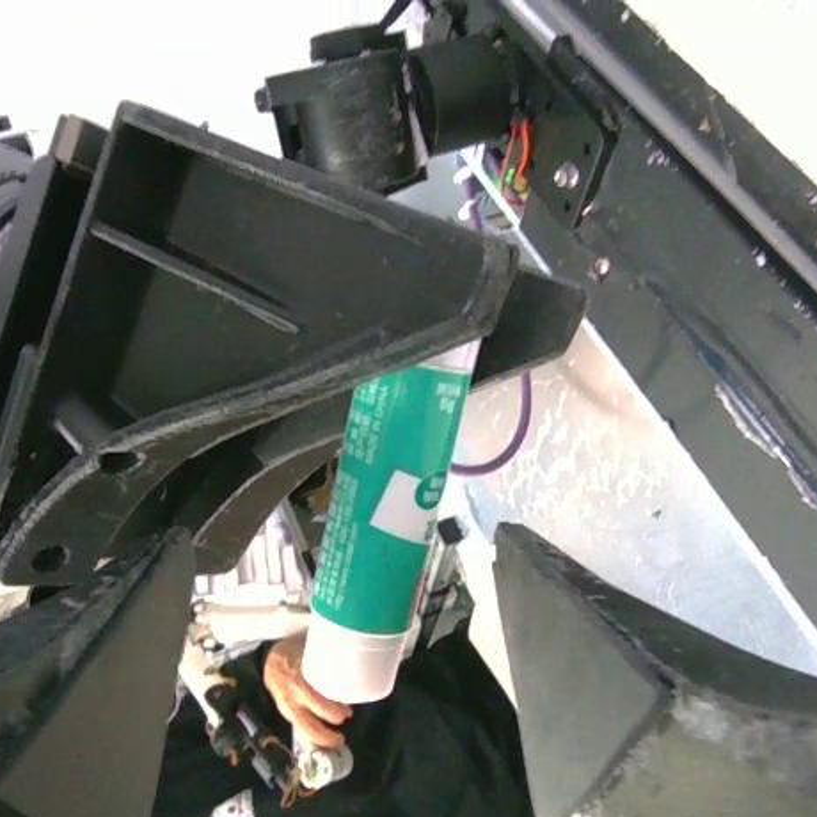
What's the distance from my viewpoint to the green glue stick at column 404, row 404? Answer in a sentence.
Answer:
In this image, the depth of the green glue stick is roughly 13 cm.
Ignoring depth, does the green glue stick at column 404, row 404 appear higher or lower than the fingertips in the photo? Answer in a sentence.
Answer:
The green glue stick at column 404, row 404 is higher in the photo.
